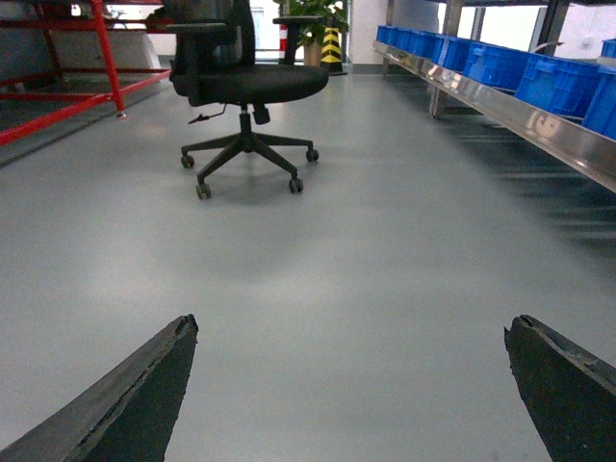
From the camera, how far is the point at (598, 441)? approximately 0.07 meters
So how far away from us is the point at (441, 76) in this picture? approximately 2.08 meters
Tell me if the point at (537, 100) is nearer to the camera than 0.8 meters. no
the point at (266, 182) further from lens than the point at (425, 40) no
Where along the depth axis is the point at (550, 414), counting from the camera? approximately 0.08 meters
So is the point at (588, 388) further from the camera than 0.04 meters, would you say? yes
